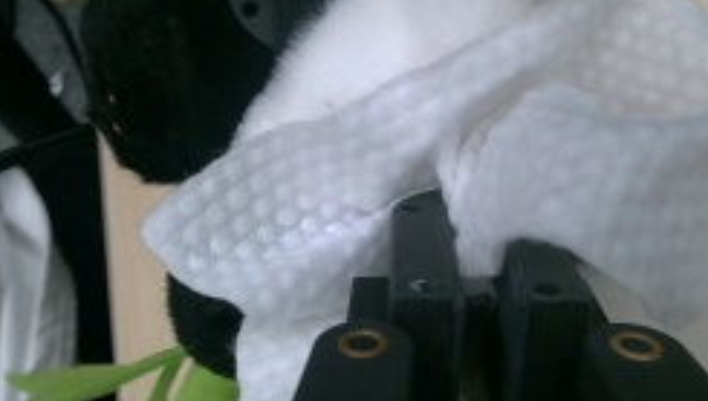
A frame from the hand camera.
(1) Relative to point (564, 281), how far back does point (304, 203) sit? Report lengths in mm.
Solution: 34 mm
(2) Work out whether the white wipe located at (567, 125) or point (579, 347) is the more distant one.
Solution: the white wipe located at (567, 125)
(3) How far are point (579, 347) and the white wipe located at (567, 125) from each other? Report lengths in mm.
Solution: 37 mm
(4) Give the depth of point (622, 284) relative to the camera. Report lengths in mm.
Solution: 97 mm
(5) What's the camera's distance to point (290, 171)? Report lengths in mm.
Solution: 113 mm
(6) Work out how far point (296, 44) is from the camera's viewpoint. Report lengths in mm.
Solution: 153 mm
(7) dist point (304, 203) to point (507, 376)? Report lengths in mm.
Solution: 49 mm
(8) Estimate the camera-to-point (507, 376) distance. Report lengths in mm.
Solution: 81 mm
